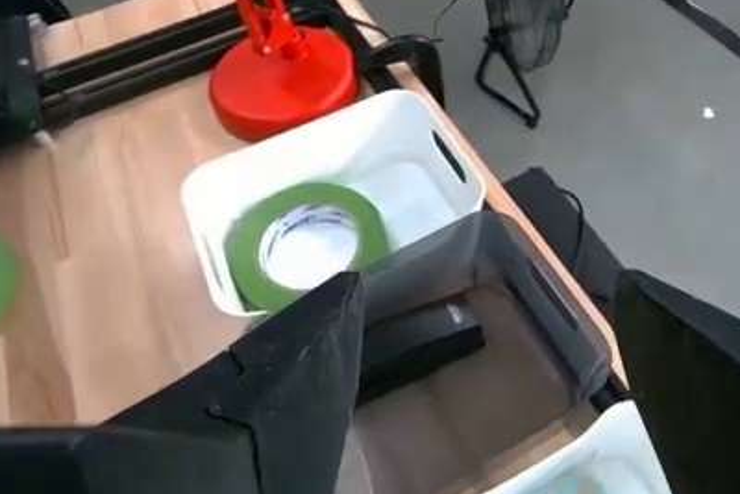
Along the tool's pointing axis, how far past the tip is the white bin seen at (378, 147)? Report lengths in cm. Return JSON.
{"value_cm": 40.7}
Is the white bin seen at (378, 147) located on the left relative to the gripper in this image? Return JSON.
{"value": true}
